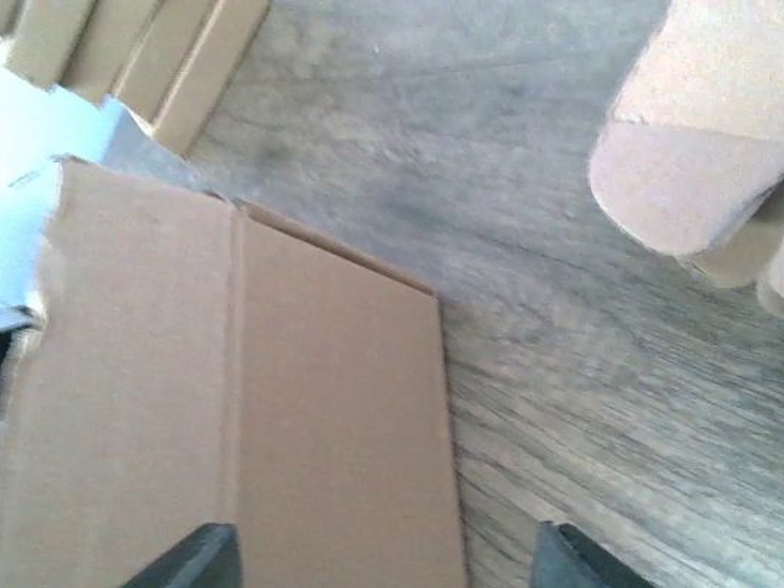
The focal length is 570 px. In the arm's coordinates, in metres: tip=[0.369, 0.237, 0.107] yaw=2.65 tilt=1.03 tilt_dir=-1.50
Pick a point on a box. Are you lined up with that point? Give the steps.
Box: pixel (225, 366)
Where the gripper would land if lowered vertically: (614, 564)
Gap right in the image: about -0.062 m
Gap up in the image: about 0.051 m
Image right, in the arm's axes = (cos(yaw), sin(yaw)) = (cos(2.65), sin(2.65)) = (-0.882, 0.472)
Image up, in the arm's axes = (-sin(yaw), cos(yaw)) = (-0.472, -0.882)
Move = gap right * image right + gap up * image up = -0.062 * (-0.882, 0.472) + 0.051 * (-0.472, -0.882) = (0.031, -0.074) m
Goal = tip + move = (0.369, 0.237) + (0.031, -0.074) = (0.400, 0.163) m
Length of the move = sqrt(0.031^2 + (-0.074)^2) = 0.080 m
Lined up (within 0.02 m)? 0.080 >= 0.02, so no
